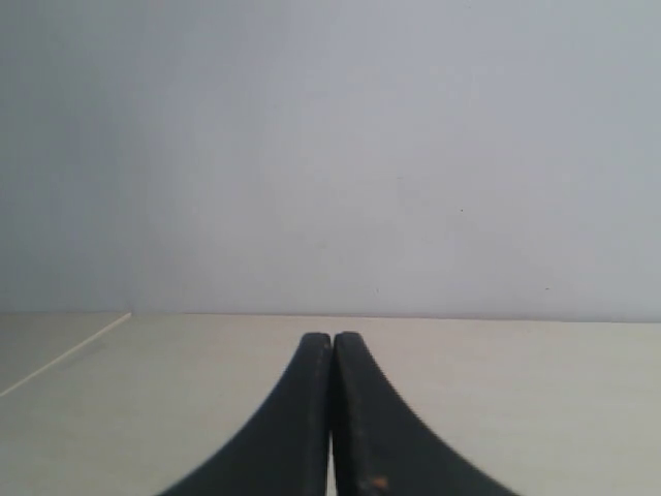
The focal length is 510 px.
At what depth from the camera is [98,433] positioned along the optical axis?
0.667 meters

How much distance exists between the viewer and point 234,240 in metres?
0.881

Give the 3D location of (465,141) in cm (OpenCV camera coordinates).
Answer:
(17.5, -11.1, 65.8)

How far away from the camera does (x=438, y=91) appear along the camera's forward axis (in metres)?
0.650

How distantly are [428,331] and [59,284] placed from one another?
842 mm

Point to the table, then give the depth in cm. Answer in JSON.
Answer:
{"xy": [537, 404], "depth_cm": 53.1}

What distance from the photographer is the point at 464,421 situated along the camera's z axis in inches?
20.90

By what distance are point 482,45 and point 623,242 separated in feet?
0.953

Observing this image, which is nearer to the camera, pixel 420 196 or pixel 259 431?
pixel 259 431

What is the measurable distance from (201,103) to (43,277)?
0.635 metres

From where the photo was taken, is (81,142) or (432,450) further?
(81,142)

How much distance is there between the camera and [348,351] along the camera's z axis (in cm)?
10.4

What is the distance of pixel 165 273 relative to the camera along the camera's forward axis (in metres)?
0.983

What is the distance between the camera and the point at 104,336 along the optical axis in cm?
98.2

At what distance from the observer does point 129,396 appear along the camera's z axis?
0.744m

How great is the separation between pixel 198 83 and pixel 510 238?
0.514 metres

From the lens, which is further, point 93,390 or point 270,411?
point 93,390

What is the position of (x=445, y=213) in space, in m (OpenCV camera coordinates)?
(0.161, -0.019, 0.703)
